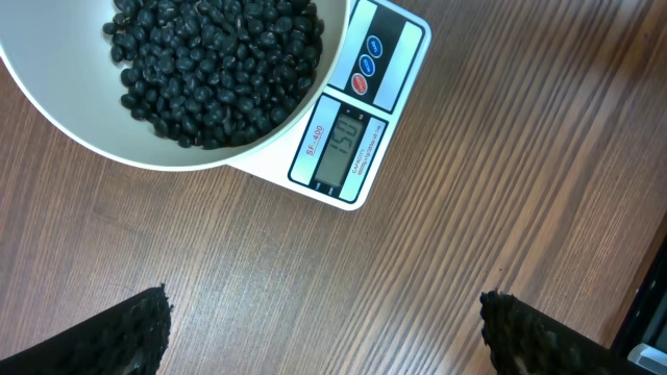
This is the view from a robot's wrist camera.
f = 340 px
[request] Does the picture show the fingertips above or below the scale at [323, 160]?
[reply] Below
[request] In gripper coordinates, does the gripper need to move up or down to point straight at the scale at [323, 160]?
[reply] Down
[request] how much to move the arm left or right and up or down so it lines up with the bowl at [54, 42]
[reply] Left 15.1 centimeters, up 6.4 centimeters
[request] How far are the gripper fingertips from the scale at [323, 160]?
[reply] 16.6 centimeters
